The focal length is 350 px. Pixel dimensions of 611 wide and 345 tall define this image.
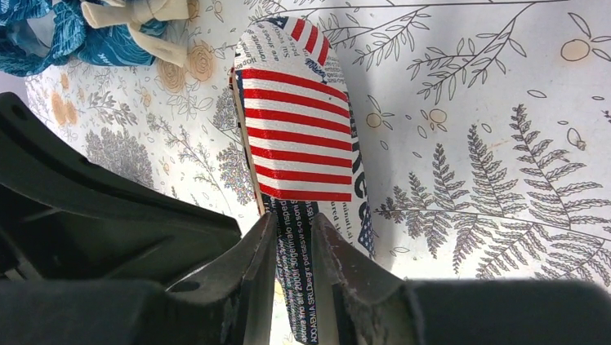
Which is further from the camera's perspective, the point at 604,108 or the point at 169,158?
the point at 169,158

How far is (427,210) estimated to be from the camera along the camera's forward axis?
0.610 ft

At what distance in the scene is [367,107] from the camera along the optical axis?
19.1cm

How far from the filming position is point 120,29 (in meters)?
0.280

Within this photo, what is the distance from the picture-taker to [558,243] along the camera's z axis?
0.154 metres

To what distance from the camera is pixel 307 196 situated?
148 millimetres

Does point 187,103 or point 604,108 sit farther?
point 187,103

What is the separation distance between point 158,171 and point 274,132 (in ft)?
0.789

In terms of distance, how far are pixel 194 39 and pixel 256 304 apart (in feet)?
0.772

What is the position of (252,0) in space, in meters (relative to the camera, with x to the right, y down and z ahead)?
(-0.033, -0.108, 0.220)

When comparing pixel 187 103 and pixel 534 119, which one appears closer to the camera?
pixel 534 119

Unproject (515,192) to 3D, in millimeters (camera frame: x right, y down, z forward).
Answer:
(94, 9, 159)

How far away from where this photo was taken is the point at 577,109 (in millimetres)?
139

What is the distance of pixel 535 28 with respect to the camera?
140 mm

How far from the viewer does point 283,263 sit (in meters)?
0.152

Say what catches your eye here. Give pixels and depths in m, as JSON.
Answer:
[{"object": "open striped case", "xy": [298, 123], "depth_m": 0.144}]

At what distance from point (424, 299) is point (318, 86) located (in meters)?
0.125

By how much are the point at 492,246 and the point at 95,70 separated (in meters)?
0.401
